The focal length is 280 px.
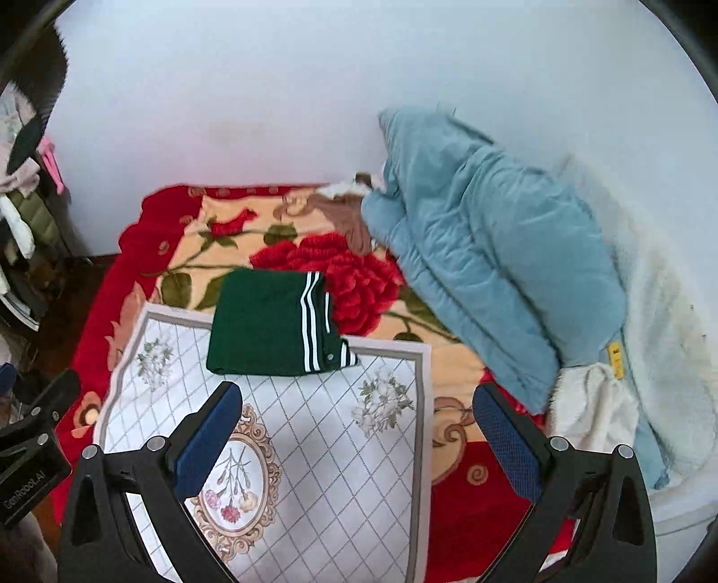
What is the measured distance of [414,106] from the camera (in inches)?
31.45

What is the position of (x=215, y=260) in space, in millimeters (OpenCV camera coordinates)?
(-446, -132, 784)

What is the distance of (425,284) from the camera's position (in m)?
0.741

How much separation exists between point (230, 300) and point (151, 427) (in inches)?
14.97

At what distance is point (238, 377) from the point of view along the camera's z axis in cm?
58.1

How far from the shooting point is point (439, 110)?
80.8cm

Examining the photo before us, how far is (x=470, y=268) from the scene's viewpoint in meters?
0.655

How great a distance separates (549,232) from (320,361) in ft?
1.910

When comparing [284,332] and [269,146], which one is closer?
[284,332]

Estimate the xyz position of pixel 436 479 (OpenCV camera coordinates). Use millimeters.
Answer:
(173, 384, 496)

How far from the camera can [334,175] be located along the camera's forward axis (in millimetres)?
1044

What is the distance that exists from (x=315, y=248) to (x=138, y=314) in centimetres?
59.6

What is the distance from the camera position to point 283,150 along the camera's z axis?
934 millimetres

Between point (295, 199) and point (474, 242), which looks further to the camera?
point (295, 199)

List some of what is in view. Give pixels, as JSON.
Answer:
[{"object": "white fleece", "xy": [660, 350]}]

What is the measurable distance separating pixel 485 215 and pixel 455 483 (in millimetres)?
642

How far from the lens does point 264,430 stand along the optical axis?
51.7cm
